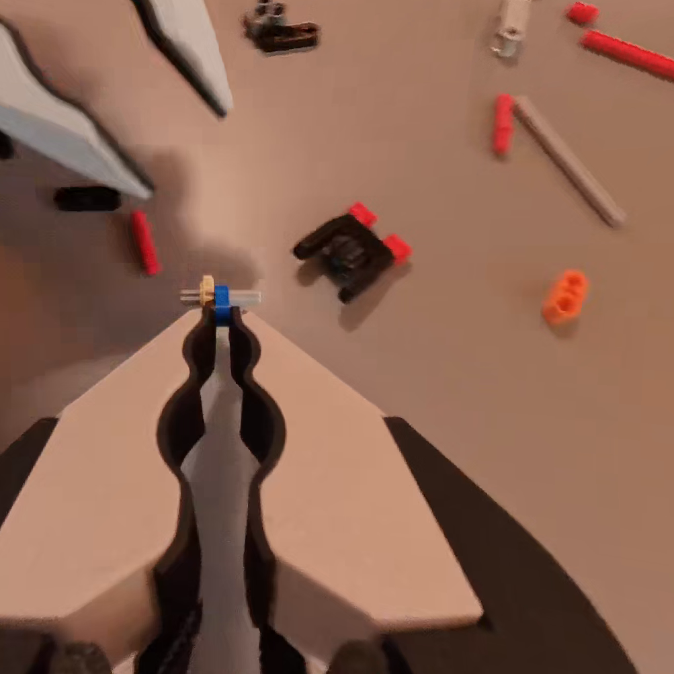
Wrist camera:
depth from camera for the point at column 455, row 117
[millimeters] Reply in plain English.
213mm from the camera.
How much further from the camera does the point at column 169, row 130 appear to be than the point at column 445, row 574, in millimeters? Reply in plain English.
Roughly 126mm farther from the camera.
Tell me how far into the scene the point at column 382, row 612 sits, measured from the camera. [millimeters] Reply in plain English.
That's 65mm.
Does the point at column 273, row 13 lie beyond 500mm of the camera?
Nope.
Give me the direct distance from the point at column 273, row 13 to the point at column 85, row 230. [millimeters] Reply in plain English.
roughly 112mm
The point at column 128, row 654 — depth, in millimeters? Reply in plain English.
It's roughly 65mm from the lens.
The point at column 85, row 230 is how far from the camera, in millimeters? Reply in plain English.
179mm from the camera.
